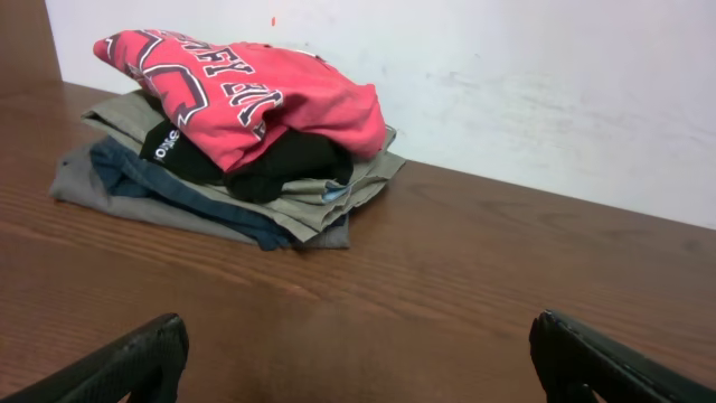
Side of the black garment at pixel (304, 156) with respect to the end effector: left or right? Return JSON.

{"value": "left"}

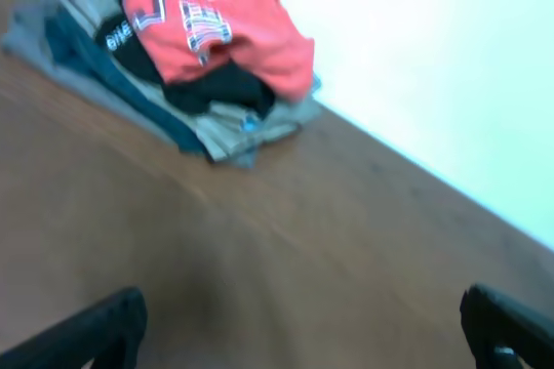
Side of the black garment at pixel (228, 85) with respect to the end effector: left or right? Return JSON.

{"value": "left"}

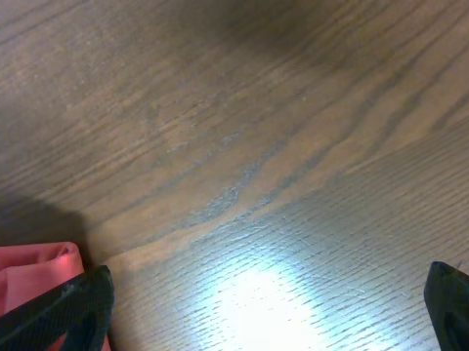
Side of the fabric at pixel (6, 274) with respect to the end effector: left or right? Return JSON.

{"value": "left"}

